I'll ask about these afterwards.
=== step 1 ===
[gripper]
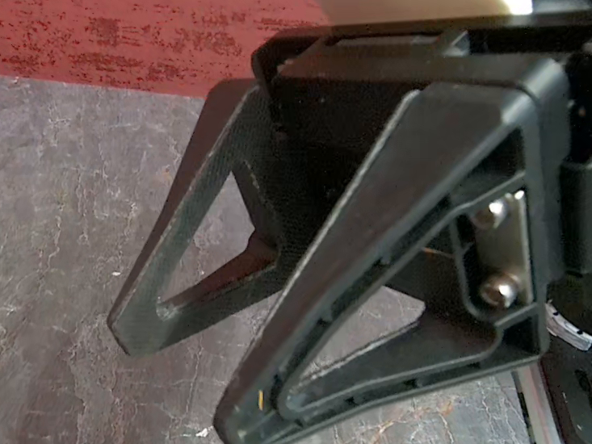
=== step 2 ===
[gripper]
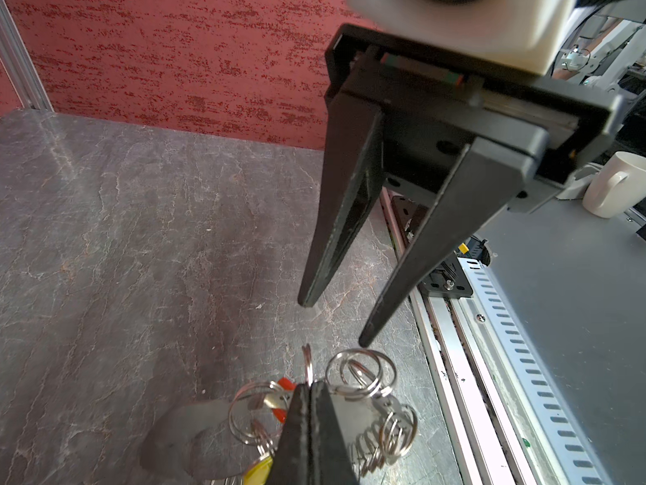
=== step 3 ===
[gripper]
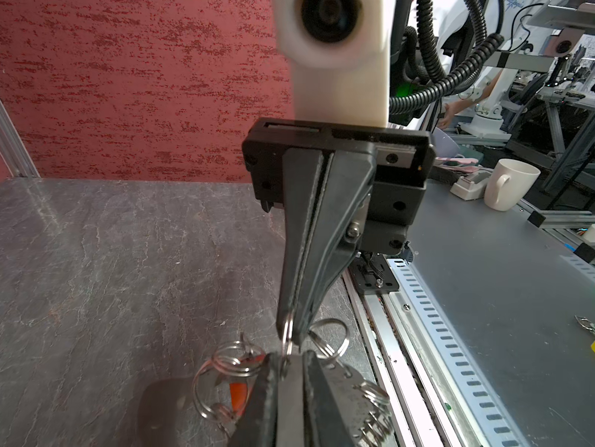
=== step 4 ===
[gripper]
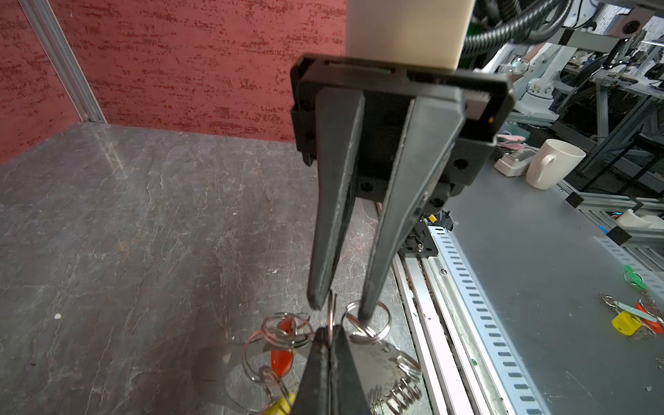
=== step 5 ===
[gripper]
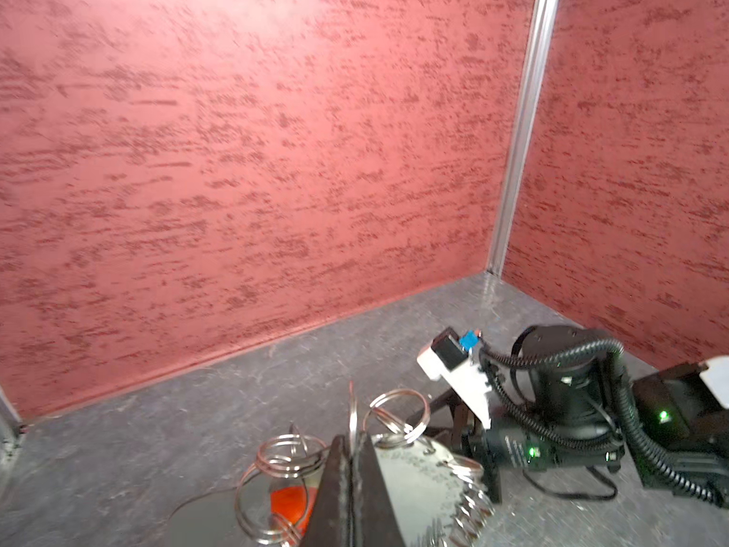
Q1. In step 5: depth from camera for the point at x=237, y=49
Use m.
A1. 0.496 m

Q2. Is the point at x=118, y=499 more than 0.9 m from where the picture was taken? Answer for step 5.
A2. no

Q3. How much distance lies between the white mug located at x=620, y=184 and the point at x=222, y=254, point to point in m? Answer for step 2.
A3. 0.706 m

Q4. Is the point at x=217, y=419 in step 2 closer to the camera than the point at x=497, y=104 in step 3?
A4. yes

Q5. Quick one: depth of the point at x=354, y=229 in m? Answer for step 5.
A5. 0.746 m

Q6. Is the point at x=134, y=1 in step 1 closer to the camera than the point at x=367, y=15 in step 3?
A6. no

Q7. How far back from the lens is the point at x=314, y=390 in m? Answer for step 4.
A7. 0.065 m

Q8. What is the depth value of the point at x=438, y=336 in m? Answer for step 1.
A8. 0.141 m

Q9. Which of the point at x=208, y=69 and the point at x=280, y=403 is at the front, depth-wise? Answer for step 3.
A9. the point at x=280, y=403

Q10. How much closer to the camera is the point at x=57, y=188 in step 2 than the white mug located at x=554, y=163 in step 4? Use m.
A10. 0.174 m

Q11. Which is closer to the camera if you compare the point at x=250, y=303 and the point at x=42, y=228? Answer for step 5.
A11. the point at x=42, y=228

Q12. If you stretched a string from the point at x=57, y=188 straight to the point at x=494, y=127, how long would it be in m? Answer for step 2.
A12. 0.530 m

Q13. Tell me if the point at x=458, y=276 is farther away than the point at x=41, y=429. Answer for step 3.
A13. yes

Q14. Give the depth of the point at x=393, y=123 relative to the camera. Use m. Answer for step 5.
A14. 0.681 m

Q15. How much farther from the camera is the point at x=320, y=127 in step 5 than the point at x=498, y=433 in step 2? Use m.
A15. 0.336 m

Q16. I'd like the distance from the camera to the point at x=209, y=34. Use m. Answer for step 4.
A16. 0.533 m

